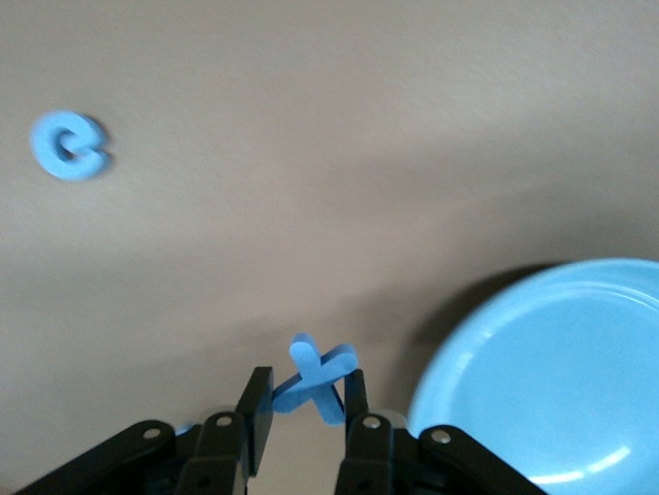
Operator: Find the depth of the blue plate at (557, 382). [centimeters] Roughly is fine.
Robot: It's roughly 23 cm from the lens.
Operator: Is distance camera to the blue X-shaped letter at (309, 373) smaller than 30 cm?
Robot: Yes
Operator: What is the distance between the camera and the spot at (36, 402)? [centimeters] Roughly is fine.
Robot: Estimated at 23 cm.
